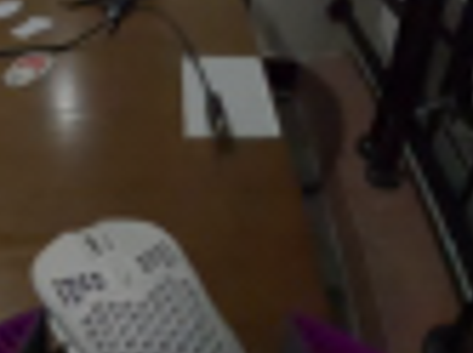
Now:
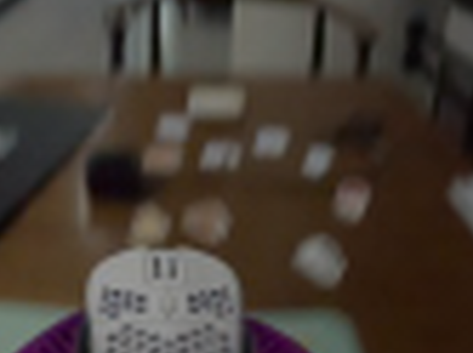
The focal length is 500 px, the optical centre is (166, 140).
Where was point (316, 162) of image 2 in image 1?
[31, 27]
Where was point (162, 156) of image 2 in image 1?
out of view
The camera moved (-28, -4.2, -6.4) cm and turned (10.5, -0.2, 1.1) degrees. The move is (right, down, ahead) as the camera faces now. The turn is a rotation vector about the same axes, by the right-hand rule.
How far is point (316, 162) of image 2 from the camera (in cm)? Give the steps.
Match in image 1: (31, 27)
Lens distortion: too large to triangulate
Estimated depth ≈ 51.0 cm
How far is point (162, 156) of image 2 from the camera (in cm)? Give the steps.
Match in image 1: out of view, so can't triangulate
Estimated depth ≈ 52.2 cm
